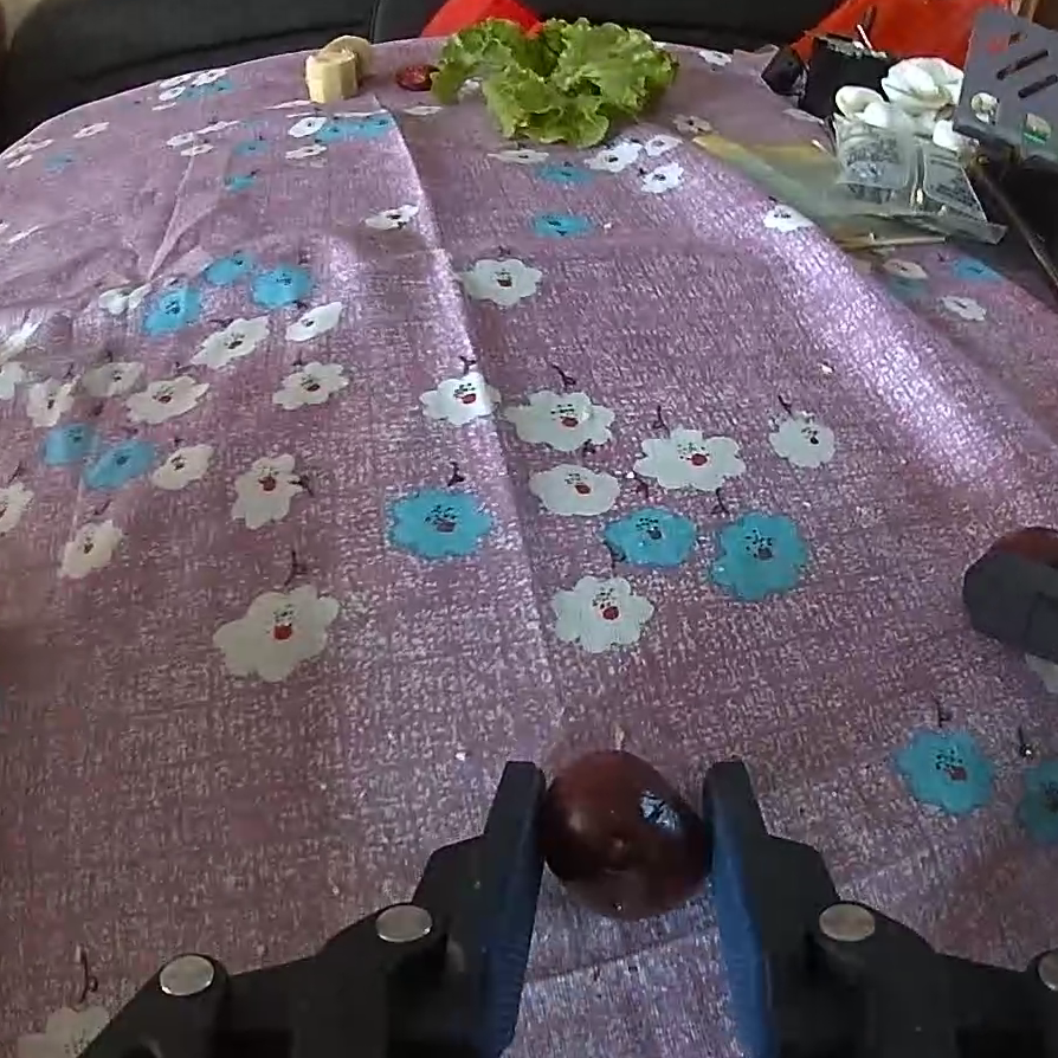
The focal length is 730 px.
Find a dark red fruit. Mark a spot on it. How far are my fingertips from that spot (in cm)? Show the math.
Where the fingertips would meet: at (624, 784), depth ≈ 13.1 cm
Dark red fruit: at (619, 836), depth ≈ 10.3 cm
Forward = object depth - fingertip depth = 10.3 - 13.1 = -2.8 cm
Right of the fingertips ≈ -0.1 cm
Down from the fingertips ≈ 0.1 cm
Distance = sqrt(forward^2 + right^2 + down^2) = sqrt((-2.8)^2 + (-0.1)^2 + 0.1^2) = 2.8 cm
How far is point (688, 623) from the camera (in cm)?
15.1
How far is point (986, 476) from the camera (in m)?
0.18
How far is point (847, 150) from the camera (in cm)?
27.4
